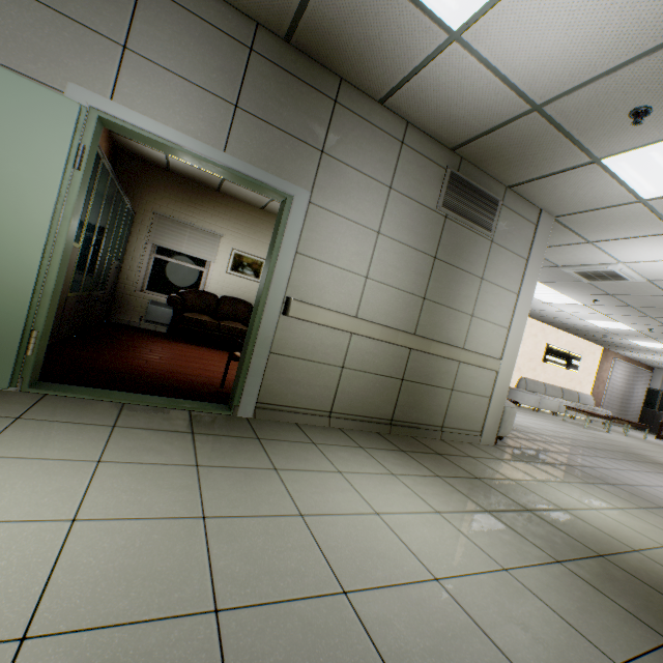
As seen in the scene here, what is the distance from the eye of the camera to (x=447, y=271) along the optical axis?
13.0 ft

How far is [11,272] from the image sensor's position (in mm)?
2209

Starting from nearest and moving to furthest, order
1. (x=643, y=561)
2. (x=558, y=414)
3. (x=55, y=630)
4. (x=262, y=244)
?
(x=55, y=630)
(x=643, y=561)
(x=262, y=244)
(x=558, y=414)

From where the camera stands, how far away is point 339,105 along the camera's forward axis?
314 centimetres

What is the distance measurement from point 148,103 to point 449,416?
4.40 meters

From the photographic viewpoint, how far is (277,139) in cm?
294

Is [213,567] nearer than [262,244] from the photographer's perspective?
Yes

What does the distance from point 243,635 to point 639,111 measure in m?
4.15

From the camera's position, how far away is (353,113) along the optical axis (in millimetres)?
3217

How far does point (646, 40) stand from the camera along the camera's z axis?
6.94ft

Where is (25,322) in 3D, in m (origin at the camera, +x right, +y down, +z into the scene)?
(-2.11, -0.06, 2.28)

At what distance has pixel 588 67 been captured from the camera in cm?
239

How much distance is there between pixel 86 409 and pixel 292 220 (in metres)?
2.22

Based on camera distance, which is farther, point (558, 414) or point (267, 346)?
point (558, 414)

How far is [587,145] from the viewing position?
313cm

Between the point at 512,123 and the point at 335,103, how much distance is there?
1.67 m

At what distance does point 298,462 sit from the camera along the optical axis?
7.93ft

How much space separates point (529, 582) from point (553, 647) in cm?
41

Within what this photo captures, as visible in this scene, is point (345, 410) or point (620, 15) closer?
point (620, 15)

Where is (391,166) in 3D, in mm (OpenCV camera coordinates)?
(622, -1725, 3461)

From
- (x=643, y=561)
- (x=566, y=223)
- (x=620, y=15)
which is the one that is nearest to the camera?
(x=620, y=15)

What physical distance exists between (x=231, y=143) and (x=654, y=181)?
13.7 feet

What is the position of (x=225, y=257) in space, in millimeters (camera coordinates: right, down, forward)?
(-2430, -1695, 7586)
